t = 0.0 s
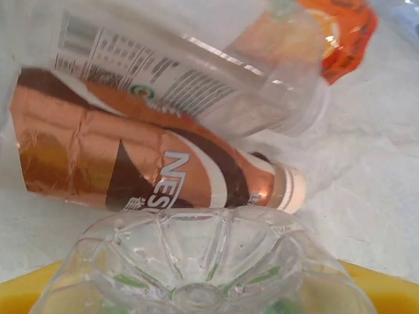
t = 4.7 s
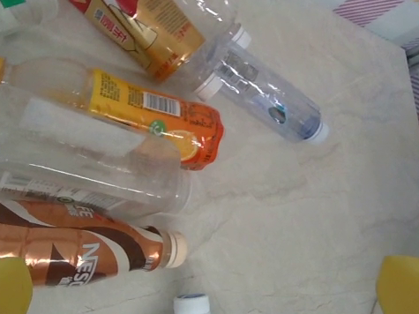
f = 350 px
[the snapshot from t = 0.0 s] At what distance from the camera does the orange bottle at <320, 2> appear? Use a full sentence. The camera depth at the orange bottle at <320, 2> is 0.192 m.
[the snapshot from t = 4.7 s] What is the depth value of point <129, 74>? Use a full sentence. Point <129, 74> appears at a camera distance of 0.349 m.
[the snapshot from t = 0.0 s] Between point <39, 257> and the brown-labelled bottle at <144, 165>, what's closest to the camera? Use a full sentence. Of the two, point <39, 257> and the brown-labelled bottle at <144, 165>, the one nearest the camera is the brown-labelled bottle at <144, 165>.
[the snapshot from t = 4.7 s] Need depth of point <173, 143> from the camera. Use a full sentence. The camera depth at point <173, 143> is 0.270 m.
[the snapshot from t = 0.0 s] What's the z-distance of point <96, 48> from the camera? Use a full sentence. The camera depth at point <96, 48> is 0.147 m.
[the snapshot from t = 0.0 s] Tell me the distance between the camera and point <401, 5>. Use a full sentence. The camera sees point <401, 5> at a depth of 0.272 m.
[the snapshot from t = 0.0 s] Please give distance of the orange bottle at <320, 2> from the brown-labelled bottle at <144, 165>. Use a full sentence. Between the orange bottle at <320, 2> and the brown-labelled bottle at <144, 165>, the distance is 0.136 m.
